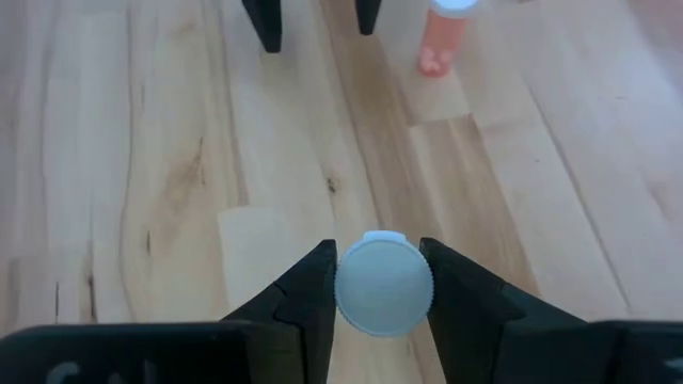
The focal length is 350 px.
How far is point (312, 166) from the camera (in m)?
0.223
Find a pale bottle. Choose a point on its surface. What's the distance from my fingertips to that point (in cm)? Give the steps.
Where the fingertips would meet: at (377, 255), depth ~ 11.0 cm
Pale bottle: at (384, 285), depth ~ 9.1 cm
Forward = object depth - fingertip depth = 9.1 - 11.0 = -1.9 cm
Right of the fingertips ~ 0.0 cm
Down from the fingertips ~ 0.5 cm
Straight-line distance = sqrt(forward**2 + right**2 + down**2) = sqrt((-1.9)**2 + 0.0**2 + 0.5**2) = 2.0 cm
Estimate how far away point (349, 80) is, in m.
0.241
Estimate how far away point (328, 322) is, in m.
0.086
